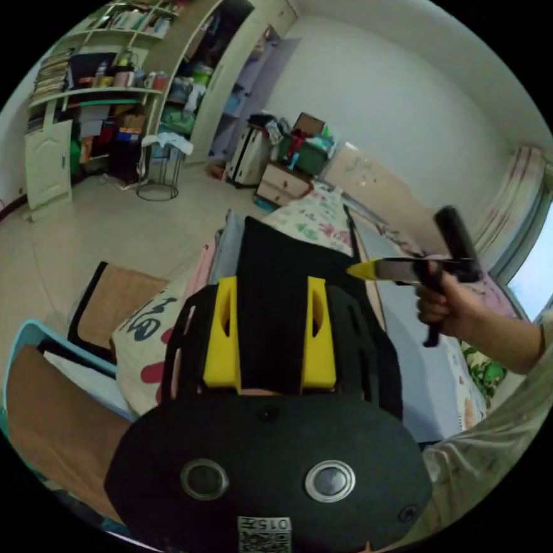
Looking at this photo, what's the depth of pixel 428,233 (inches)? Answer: About 76.0 inches.
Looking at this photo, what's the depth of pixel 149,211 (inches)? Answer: About 51.4 inches.
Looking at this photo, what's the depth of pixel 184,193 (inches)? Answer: About 67.5 inches.
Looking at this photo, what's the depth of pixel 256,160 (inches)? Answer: About 80.9 inches.
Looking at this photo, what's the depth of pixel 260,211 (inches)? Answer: About 80.2 inches.
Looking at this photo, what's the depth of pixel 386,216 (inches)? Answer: About 81.7 inches.
